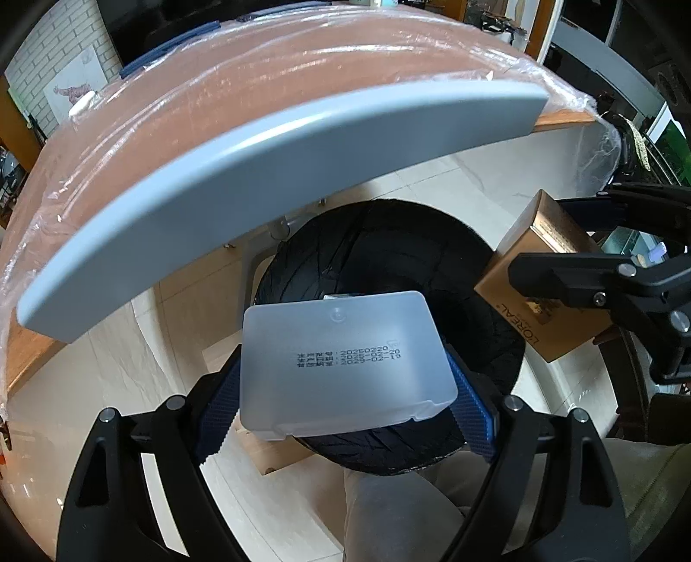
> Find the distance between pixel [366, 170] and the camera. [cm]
9.6 centimeters.
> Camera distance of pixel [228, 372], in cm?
8.9 centimeters.
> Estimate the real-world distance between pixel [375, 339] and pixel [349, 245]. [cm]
19.4 centimeters.
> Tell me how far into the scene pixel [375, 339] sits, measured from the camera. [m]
0.101 meters.
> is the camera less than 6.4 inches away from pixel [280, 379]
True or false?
True.
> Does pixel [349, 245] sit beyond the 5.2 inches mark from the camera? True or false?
True.
